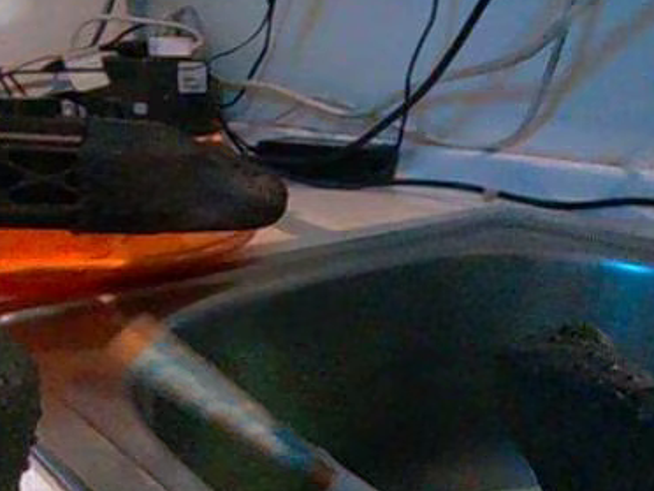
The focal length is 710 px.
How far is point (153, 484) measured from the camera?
0.179 metres

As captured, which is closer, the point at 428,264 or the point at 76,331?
the point at 76,331

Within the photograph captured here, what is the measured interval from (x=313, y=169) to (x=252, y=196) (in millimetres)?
476

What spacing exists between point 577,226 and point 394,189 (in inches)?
6.70

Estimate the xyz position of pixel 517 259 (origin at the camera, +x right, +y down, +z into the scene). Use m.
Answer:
(0.121, 0.010, 0.471)

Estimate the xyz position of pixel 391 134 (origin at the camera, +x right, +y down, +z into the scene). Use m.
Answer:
(0.058, -0.102, 0.674)

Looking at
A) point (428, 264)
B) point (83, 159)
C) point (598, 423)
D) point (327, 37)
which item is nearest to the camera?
point (598, 423)

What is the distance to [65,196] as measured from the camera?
174 millimetres

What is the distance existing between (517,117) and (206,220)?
461 millimetres

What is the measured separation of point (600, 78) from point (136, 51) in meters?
0.519

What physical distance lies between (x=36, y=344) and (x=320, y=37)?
0.544 meters

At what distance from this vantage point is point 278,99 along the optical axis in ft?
2.601

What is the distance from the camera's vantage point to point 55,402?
8.66 inches

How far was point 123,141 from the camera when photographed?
0.178 m

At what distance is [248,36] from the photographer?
2.702 ft

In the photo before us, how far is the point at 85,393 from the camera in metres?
0.229

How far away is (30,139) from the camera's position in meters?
0.170

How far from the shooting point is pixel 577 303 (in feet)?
1.527

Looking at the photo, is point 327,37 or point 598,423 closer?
point 598,423

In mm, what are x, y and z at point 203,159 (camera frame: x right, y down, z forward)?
(-33, -23, 186)

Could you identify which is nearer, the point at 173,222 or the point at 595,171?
the point at 173,222

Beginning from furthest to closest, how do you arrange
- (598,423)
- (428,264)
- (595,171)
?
1. (595,171)
2. (428,264)
3. (598,423)

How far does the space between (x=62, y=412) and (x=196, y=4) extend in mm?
775
